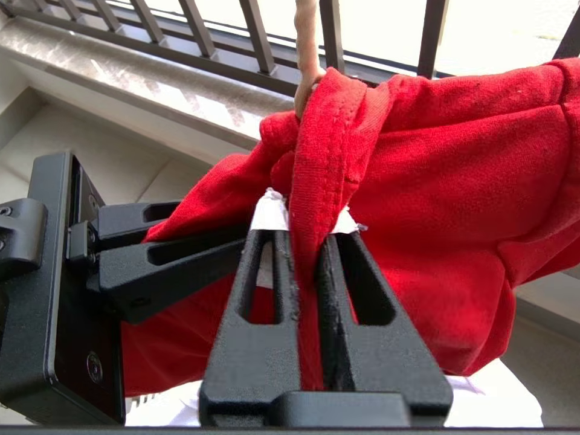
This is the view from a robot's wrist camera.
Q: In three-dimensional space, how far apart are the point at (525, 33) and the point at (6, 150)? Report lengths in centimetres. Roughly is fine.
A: 140 centimetres
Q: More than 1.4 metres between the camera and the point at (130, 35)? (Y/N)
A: N
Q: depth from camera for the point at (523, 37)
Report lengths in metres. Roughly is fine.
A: 0.43 metres
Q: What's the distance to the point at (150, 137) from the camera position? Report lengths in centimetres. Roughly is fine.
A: 101 centimetres
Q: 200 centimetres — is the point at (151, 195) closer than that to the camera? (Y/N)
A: Y
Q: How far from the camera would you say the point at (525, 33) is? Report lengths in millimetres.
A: 429 millimetres
